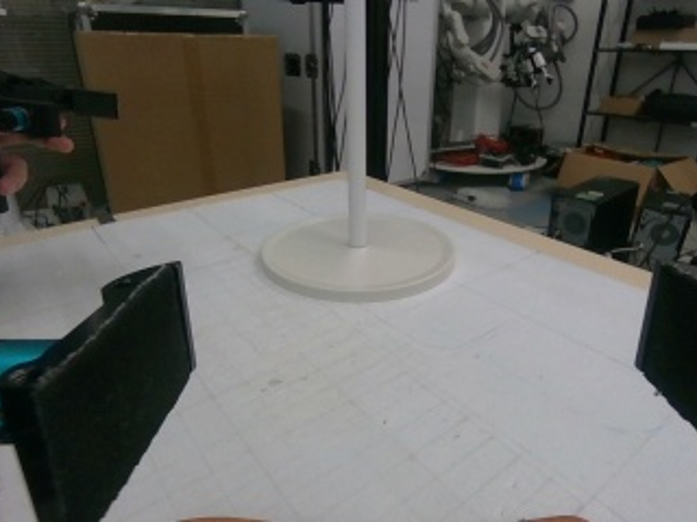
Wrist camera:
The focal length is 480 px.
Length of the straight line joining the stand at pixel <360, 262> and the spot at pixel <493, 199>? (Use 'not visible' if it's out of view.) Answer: It comes to 8.7 ft.
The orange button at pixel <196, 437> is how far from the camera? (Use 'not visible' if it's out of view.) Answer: not visible
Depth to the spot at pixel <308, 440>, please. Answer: About 0.9 ft from the camera.
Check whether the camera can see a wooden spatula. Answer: No
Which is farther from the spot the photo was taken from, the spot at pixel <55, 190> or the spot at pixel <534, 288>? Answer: It's the spot at pixel <55, 190>.
